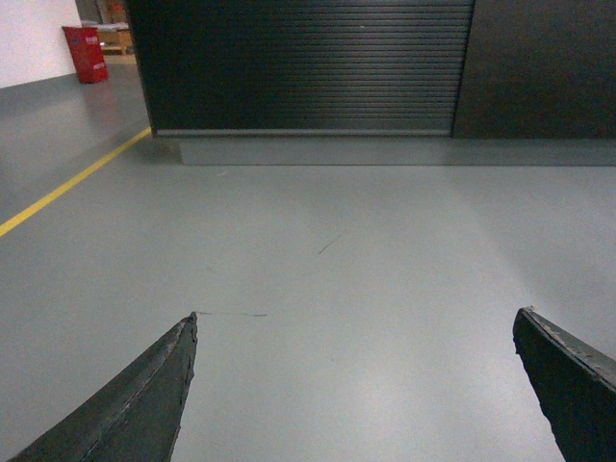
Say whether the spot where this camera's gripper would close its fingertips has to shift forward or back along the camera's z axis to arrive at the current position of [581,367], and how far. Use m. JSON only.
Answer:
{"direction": "back", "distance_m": 0.025}

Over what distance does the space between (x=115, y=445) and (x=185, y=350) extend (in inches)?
1.09

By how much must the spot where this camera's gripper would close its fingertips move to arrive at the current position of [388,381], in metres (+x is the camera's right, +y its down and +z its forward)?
(0.140, 0.268, 0.683)

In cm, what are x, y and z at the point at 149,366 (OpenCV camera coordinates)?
(-3.4, 2.6, 7.9)

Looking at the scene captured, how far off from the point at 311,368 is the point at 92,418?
2.587 ft

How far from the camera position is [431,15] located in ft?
4.68

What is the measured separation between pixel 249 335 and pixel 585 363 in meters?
0.85

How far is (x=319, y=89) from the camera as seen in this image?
159.7 centimetres

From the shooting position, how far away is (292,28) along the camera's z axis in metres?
1.48

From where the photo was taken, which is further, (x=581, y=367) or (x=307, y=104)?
(x=307, y=104)

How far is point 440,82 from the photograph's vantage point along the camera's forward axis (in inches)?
61.27

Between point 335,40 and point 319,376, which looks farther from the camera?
point 335,40

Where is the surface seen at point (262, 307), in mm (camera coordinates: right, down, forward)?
(-136, 179, 1004)

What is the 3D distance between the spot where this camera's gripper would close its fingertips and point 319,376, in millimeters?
748

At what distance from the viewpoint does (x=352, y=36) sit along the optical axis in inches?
58.60

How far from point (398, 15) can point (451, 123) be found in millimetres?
478

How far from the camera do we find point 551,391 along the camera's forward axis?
0.269 feet

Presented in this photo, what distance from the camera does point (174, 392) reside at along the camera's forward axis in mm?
87

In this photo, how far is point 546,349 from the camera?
0.273ft

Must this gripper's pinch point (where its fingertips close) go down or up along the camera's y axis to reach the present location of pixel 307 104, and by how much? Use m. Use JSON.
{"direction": "up", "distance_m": 0.589}

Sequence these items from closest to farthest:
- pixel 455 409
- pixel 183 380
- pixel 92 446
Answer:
pixel 92 446
pixel 183 380
pixel 455 409

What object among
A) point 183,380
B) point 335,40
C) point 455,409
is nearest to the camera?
point 183,380

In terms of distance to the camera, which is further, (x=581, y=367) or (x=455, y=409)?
(x=455, y=409)

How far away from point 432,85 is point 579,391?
1683 millimetres

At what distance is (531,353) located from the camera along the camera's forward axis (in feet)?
0.29

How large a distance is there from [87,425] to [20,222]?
5.758 feet

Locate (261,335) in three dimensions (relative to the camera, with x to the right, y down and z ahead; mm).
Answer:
(-124, 225, 899)
